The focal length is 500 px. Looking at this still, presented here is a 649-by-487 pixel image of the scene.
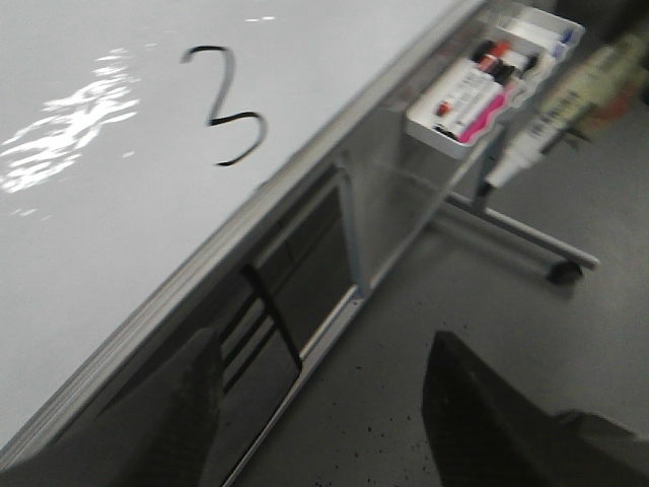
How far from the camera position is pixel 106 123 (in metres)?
0.296

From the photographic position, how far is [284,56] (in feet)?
1.178

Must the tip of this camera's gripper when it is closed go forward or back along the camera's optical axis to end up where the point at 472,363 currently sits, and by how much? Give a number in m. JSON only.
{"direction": "back", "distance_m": 0.020}

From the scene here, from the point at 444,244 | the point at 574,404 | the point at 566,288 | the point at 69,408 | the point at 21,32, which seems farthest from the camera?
the point at 444,244

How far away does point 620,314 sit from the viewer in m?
1.121

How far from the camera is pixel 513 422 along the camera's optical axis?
0.253ft

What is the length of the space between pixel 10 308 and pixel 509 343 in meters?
1.045

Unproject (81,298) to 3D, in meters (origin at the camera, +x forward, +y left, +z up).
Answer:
(0.293, 0.141, -0.044)

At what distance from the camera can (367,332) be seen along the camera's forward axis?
116.4cm

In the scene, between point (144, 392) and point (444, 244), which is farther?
point (444, 244)

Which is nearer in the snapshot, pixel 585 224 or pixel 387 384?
pixel 387 384

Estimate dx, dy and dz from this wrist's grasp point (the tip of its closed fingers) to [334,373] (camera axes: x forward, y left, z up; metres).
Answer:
(1.001, -0.021, -0.302)

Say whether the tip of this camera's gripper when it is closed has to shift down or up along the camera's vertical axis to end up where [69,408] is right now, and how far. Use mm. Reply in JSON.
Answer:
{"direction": "down", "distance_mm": 73}

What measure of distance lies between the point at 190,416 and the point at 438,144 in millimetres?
513

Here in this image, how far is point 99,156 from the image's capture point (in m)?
0.295

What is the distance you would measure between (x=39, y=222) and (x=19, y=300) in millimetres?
44

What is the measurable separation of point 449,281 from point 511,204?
28.7cm

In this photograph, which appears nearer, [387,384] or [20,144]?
[20,144]

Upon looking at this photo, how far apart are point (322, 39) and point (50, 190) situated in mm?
215

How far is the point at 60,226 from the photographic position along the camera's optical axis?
285 mm

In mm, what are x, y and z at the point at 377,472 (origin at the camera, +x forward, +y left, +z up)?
(994, -104, -490)

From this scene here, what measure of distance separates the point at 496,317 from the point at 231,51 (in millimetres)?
991

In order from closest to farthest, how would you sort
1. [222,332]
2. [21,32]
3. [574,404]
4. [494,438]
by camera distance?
[494,438]
[21,32]
[222,332]
[574,404]

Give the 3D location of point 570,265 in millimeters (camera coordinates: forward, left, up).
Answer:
(1170, -569, -97)

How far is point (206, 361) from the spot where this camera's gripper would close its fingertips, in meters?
0.031

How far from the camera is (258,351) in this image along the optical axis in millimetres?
521

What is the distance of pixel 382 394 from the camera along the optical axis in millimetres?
1079
